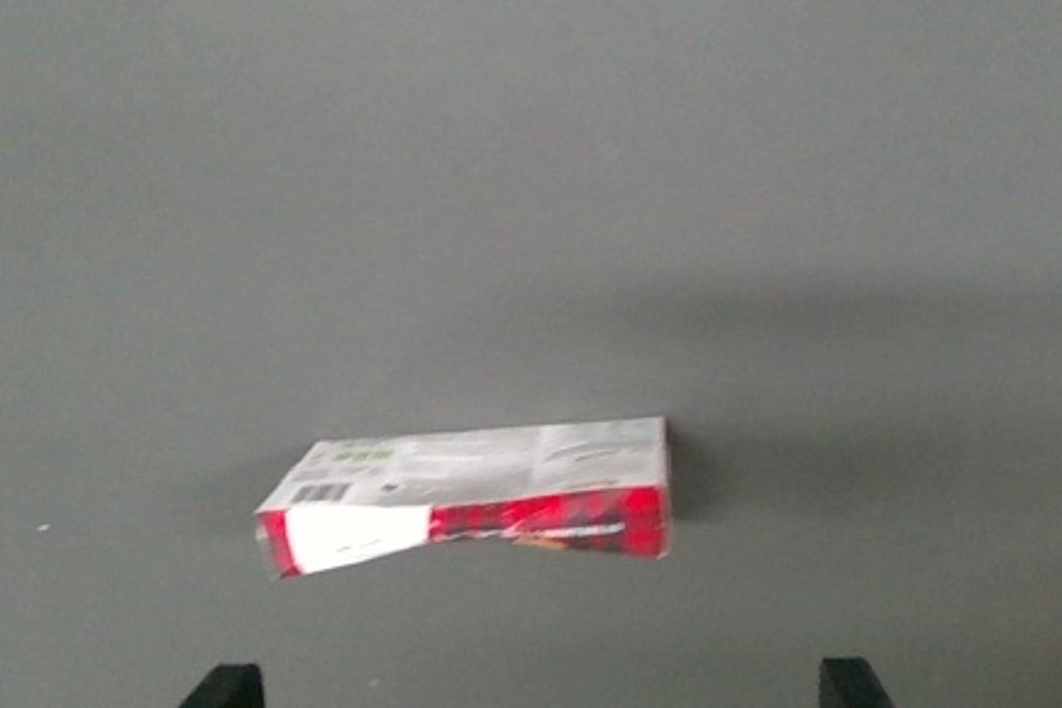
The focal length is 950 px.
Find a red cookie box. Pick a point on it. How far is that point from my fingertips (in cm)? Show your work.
Where the fingertips would meet: pixel (534, 670), depth ≈ 16.3 cm
Red cookie box: pixel (467, 496), depth ≈ 49.3 cm
Forward = object depth - fingertip depth = 49.3 - 16.3 = 33.0 cm
Right of the fingertips ≈ -5.9 cm
Down from the fingertips ≈ 1.5 cm
Straight-line distance = √(forward² + right² + down²) = √(33.0² + (-5.9)² + 1.5²) = 33.6 cm
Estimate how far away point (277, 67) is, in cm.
51.0
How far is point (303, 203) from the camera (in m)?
0.534
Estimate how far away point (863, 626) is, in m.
0.610
